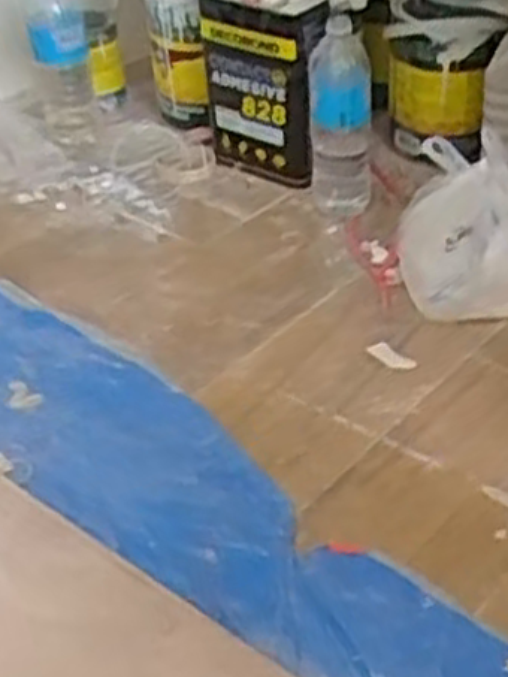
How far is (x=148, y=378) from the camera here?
116.7 cm

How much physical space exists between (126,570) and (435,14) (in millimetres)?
887

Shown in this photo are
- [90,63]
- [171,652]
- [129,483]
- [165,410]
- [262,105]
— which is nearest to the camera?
[171,652]

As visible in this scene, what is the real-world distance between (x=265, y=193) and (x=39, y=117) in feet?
1.408

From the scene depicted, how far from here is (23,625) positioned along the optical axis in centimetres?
84.8

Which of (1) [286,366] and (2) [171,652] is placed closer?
(2) [171,652]

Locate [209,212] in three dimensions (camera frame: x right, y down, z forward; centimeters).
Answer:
(-5.8, -17.0, 146.7)

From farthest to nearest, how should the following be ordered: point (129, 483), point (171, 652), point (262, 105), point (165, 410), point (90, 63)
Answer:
point (90, 63), point (262, 105), point (165, 410), point (129, 483), point (171, 652)

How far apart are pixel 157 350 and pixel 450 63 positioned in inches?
22.29

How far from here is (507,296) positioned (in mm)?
1194

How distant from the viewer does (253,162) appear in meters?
1.502

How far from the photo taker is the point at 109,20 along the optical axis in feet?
5.411

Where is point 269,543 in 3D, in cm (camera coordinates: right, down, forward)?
(1.4, 18.7, 94.2)

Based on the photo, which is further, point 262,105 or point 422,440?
point 262,105

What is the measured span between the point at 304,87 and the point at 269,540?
0.658 meters

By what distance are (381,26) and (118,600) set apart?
93.8cm

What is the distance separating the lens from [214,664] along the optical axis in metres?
0.819

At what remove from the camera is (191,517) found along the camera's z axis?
96.7cm

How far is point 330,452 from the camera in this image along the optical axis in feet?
3.429

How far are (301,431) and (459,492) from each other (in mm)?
182

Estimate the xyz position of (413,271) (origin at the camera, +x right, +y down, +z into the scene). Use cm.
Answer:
(18.0, -7.5, 117.5)

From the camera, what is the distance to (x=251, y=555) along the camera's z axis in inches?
36.65

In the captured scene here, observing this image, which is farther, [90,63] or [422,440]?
[90,63]
